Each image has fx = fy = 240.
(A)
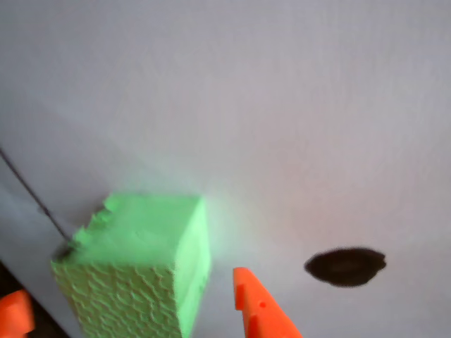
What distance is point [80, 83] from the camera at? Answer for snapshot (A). approximately 5.7 centimeters
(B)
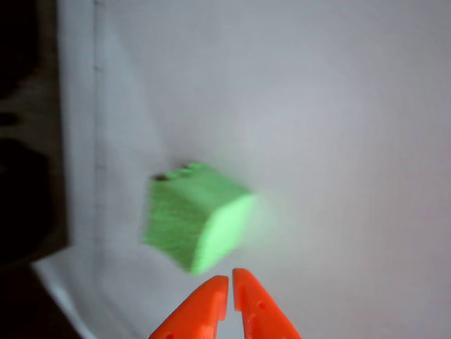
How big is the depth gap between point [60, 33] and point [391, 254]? approximately 7.1 centimeters
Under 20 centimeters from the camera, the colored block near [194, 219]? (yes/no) yes
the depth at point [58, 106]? approximately 16.4 centimeters
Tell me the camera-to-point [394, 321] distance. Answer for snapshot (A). approximately 7.7 centimeters
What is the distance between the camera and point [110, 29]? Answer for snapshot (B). approximately 12.7 centimeters
